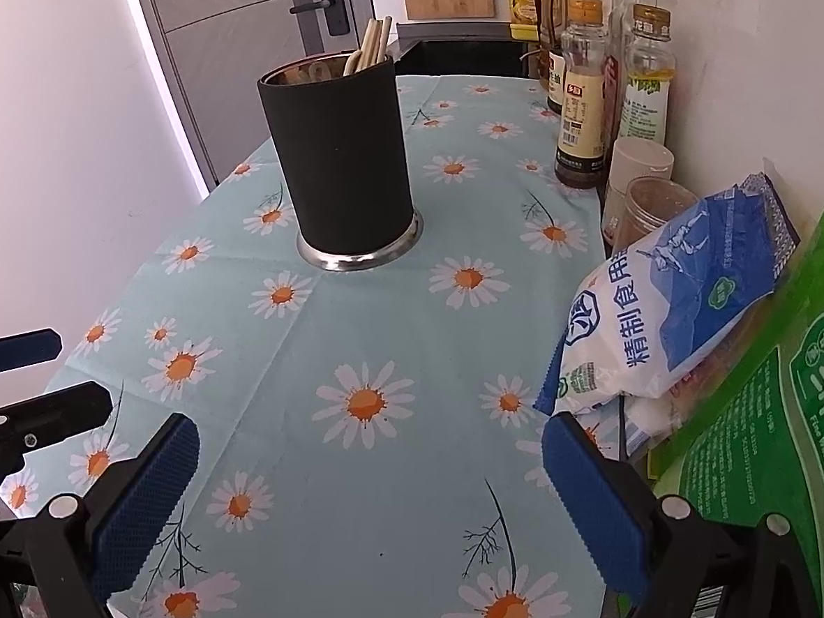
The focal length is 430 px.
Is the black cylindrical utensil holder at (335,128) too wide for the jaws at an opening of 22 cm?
No
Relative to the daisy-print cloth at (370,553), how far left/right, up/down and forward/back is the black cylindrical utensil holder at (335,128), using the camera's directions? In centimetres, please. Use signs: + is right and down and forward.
-2.4, -25.8, 8.5
